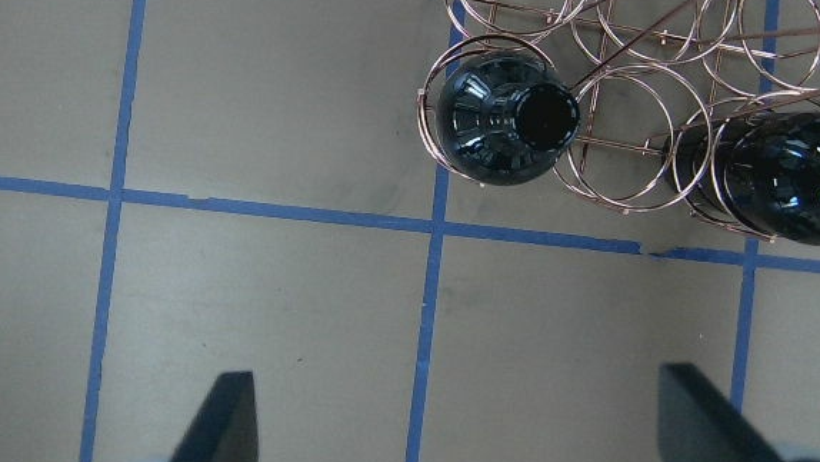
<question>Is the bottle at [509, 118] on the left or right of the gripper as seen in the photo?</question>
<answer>Right</answer>
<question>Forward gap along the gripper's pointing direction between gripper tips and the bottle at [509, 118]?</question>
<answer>0.095 m</answer>
